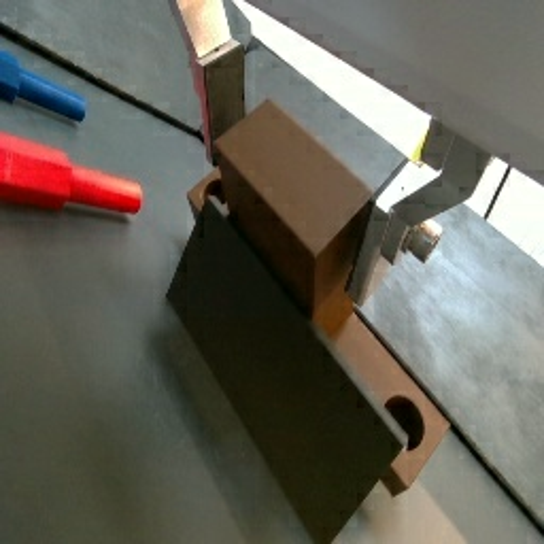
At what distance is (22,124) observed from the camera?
21.3cm

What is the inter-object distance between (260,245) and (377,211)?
0.057 m

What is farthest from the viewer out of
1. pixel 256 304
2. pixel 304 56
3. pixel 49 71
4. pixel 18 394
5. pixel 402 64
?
pixel 304 56

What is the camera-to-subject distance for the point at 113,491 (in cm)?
9.8

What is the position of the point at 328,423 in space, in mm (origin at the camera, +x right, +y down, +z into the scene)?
(24, 43, 128)

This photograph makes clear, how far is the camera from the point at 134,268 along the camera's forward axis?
0.593 feet

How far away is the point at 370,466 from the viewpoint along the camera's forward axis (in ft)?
0.389

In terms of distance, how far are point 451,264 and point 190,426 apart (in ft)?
1.156

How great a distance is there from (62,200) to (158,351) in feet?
0.264

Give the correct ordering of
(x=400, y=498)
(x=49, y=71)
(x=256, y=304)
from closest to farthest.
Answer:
(x=256, y=304) < (x=400, y=498) < (x=49, y=71)

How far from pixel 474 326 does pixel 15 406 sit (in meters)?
0.384

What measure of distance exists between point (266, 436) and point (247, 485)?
0.062 ft

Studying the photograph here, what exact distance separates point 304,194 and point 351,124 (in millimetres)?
417

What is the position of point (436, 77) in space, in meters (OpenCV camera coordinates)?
(0.032, -0.027, 0.061)

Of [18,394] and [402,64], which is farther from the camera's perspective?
[18,394]

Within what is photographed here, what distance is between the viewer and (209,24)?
13.1 cm

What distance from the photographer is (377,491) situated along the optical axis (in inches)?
6.89

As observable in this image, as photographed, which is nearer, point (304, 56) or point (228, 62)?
point (228, 62)

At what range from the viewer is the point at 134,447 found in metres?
0.112

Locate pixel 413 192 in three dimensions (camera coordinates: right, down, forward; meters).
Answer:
(0.044, -0.018, 0.099)

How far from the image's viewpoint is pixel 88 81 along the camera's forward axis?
36.0cm

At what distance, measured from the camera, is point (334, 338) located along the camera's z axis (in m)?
0.170
